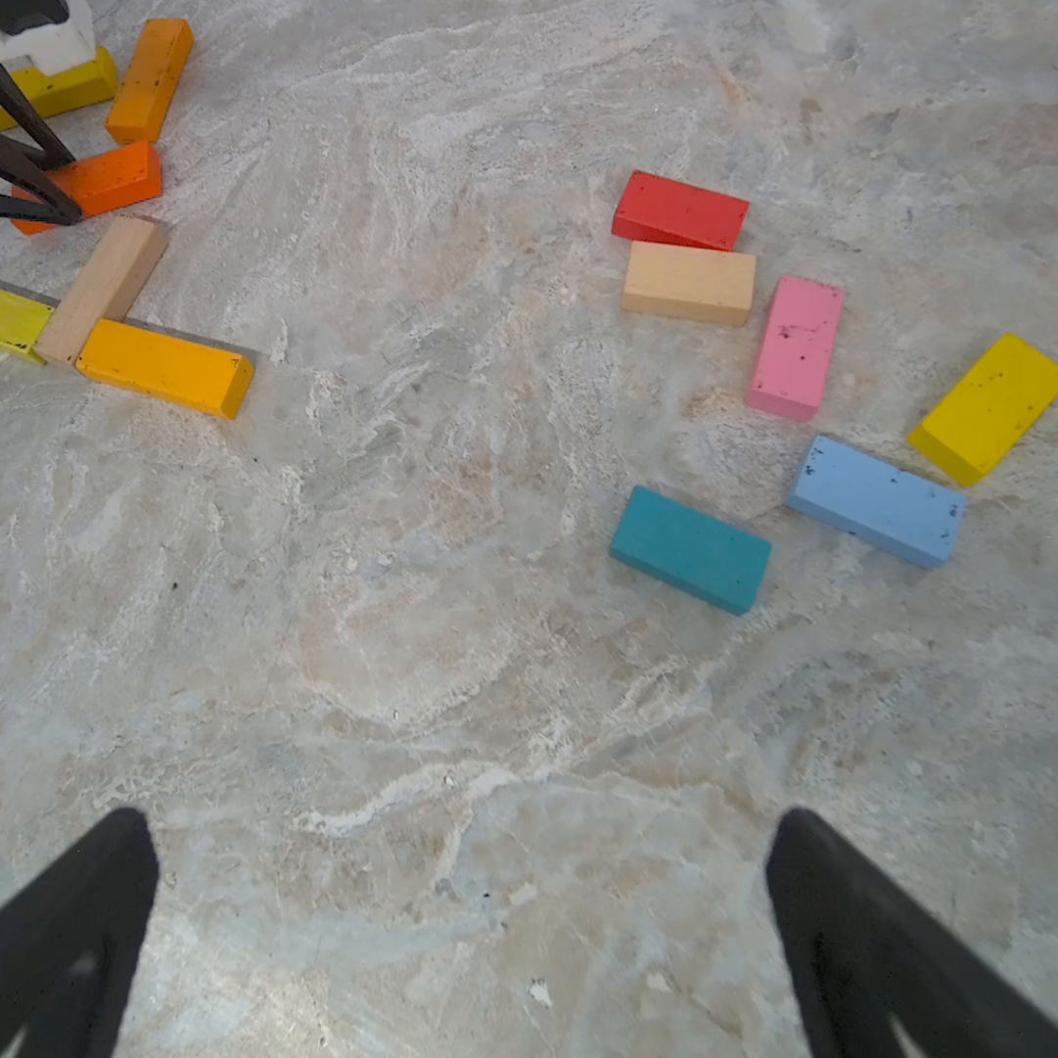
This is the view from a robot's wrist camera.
The yellow brick near <1014, 383> — real length?
0.065 m.
From this vantage point, how far off is the yellow brick near <1014, 383>?
0.282 m.
Estimate how far the orange block near <166, 40> lies from the yellow brick near <1014, 383> in the physical scene.
0.504 m.
